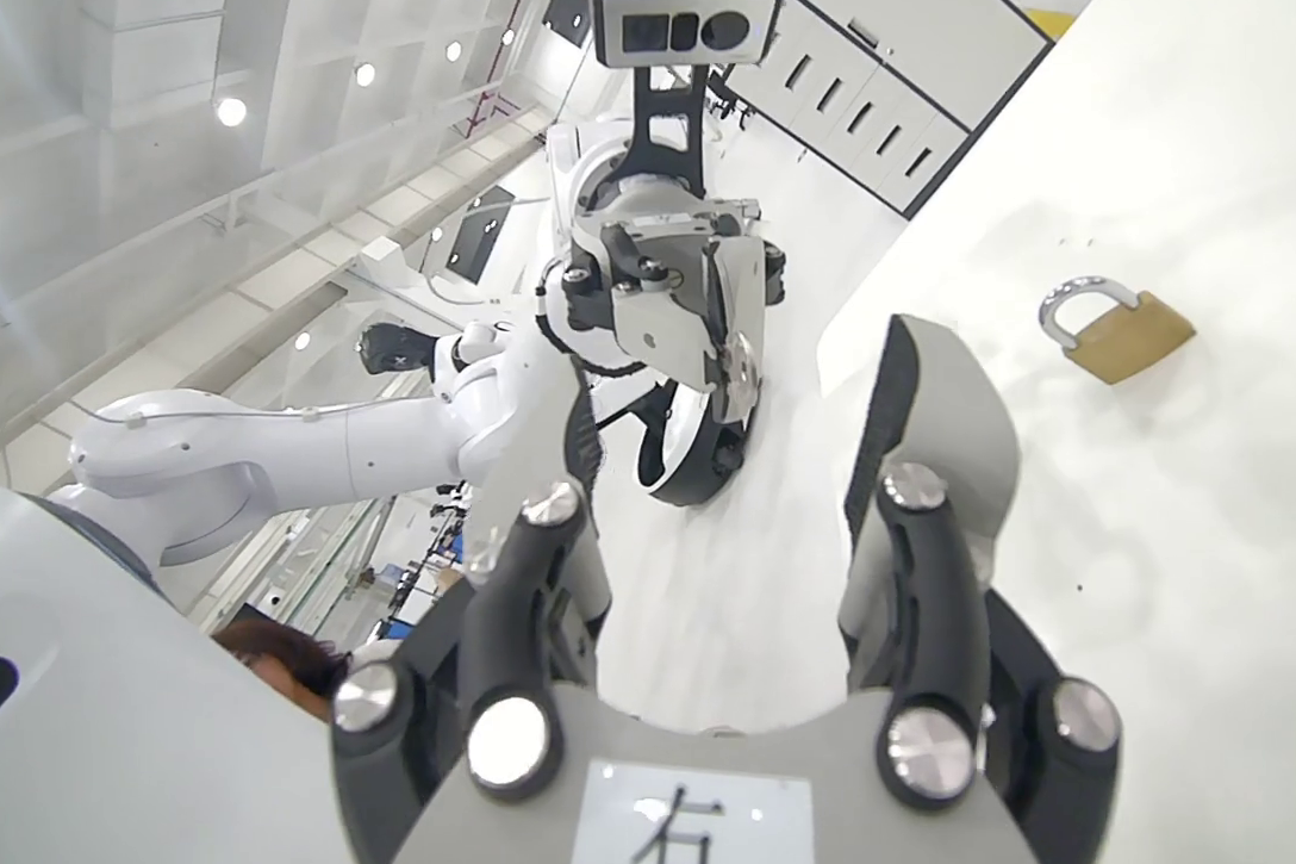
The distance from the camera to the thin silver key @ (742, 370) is 17.6 cm.
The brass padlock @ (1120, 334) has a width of 4.2 cm.
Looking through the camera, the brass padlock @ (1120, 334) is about 25.3 cm away.
